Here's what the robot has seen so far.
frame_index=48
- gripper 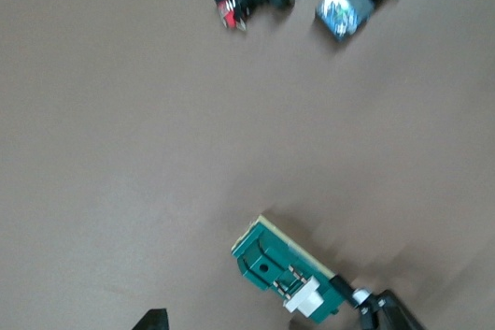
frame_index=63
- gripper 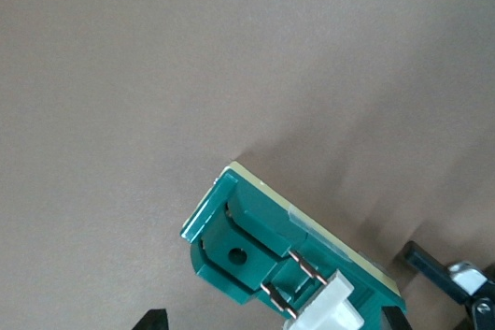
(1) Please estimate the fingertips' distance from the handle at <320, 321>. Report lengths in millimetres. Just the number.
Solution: 22
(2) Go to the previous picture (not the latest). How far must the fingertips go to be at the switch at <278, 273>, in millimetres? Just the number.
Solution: 176
